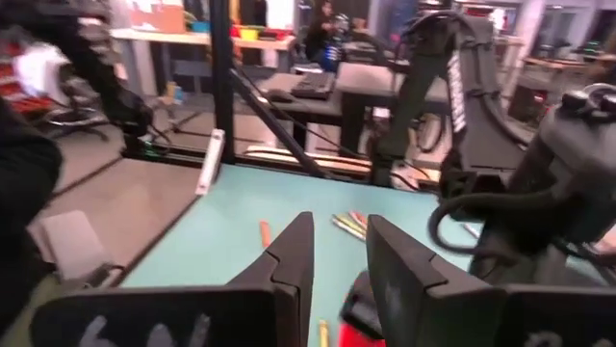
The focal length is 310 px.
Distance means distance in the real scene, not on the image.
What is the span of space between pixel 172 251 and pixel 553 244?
1.588ft

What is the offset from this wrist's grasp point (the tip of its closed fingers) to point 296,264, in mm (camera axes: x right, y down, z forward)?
(-14, 1, -41)

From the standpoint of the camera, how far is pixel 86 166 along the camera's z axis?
2.425 m

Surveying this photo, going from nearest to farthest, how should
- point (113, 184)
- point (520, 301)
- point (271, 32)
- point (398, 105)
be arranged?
point (520, 301), point (398, 105), point (113, 184), point (271, 32)

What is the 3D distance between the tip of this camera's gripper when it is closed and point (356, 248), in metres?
0.446

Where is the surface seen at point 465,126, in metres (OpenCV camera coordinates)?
(0.145, -0.045, 0.293)

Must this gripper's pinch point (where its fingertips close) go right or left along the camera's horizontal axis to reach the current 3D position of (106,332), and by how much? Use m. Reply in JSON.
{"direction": "left", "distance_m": 0.035}

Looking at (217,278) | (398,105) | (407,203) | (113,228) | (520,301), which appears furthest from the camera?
(113,228)

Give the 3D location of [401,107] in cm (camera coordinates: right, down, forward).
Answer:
(16.3, -12.2, 56.5)

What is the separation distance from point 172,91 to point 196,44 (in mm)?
539

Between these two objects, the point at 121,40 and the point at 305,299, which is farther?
the point at 121,40

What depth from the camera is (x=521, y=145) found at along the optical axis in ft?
0.925

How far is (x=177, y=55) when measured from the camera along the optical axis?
2891 millimetres

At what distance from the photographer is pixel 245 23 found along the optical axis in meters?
2.788

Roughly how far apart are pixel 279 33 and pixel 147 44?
3.870ft

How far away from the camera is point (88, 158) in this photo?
2542 mm

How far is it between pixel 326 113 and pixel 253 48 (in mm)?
1778

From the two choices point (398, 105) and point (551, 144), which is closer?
point (551, 144)

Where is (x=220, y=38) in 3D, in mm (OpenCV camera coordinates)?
(-177, -264, 599)

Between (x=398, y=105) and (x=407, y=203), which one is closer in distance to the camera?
(x=398, y=105)

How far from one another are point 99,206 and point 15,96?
155.5 centimetres

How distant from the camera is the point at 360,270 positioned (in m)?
0.490

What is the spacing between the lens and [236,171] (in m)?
0.749

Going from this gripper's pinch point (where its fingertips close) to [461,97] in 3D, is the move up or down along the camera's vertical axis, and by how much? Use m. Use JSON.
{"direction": "up", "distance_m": 0.095}

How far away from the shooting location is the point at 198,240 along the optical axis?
520 mm

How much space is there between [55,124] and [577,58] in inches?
245.33

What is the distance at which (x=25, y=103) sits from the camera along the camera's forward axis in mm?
2643
